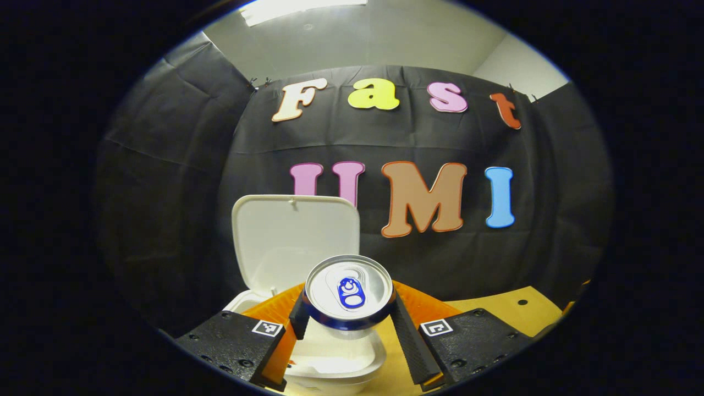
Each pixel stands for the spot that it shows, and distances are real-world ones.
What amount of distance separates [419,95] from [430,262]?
825 millimetres

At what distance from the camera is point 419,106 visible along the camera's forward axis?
629 millimetres

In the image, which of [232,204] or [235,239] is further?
[232,204]

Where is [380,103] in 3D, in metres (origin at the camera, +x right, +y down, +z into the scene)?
(0.130, -0.489, 0.662)

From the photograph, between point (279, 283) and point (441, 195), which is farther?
point (441, 195)

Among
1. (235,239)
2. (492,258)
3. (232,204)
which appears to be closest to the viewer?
(235,239)

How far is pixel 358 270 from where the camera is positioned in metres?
0.12

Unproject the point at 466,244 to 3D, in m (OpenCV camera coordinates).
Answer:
(0.460, 0.204, 0.568)

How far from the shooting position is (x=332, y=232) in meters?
0.25

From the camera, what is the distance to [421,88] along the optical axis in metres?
0.62

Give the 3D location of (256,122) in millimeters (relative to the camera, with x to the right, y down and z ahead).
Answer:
(-515, -471, 757)

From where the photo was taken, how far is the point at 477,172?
1.853 ft

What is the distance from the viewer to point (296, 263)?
0.811ft

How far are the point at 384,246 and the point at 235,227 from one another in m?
0.55

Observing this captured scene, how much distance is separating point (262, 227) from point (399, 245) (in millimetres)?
533

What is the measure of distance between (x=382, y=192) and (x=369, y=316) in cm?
58.1

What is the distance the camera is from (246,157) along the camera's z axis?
744 millimetres

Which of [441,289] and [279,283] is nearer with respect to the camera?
[279,283]

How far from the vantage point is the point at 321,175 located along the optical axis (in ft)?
2.29

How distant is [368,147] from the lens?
2.181 feet

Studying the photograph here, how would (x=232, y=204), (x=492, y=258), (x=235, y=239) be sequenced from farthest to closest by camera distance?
(x=232, y=204)
(x=492, y=258)
(x=235, y=239)

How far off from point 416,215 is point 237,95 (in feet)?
3.72

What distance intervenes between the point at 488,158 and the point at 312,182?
763 millimetres
